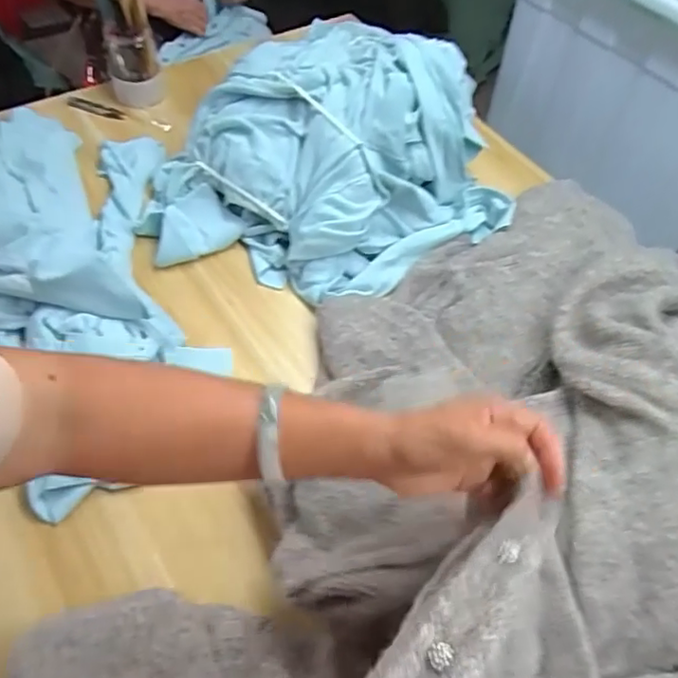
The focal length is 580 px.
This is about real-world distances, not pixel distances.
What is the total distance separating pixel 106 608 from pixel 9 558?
0.154 meters

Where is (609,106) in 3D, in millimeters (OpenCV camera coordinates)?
(614, -527, 1323)

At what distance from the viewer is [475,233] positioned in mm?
843

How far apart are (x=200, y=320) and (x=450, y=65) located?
498 millimetres

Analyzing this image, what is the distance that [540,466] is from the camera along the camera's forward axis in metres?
0.379

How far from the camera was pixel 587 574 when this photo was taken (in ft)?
1.694

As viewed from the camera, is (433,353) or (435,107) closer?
(433,353)

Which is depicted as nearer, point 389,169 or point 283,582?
point 283,582

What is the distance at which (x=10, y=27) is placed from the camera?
7.201 feet

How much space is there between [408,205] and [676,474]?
0.471 meters

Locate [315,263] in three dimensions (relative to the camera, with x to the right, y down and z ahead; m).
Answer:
(-0.031, -0.100, 0.774)

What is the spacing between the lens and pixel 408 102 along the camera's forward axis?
77.6cm

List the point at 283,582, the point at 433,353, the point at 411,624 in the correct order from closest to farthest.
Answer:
the point at 411,624
the point at 283,582
the point at 433,353

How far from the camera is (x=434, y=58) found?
80.7 cm

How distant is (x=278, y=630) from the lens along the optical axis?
54.8 centimetres

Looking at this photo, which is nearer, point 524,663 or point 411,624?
point 411,624

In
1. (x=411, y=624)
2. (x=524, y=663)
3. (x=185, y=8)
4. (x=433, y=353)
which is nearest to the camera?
(x=411, y=624)

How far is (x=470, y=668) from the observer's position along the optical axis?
329 mm

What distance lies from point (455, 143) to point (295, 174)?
9.11 inches

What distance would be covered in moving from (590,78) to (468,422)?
1233 mm

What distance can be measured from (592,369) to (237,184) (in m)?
0.503

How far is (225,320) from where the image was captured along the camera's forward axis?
0.793m

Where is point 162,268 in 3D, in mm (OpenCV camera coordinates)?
(-240, -96, 801)
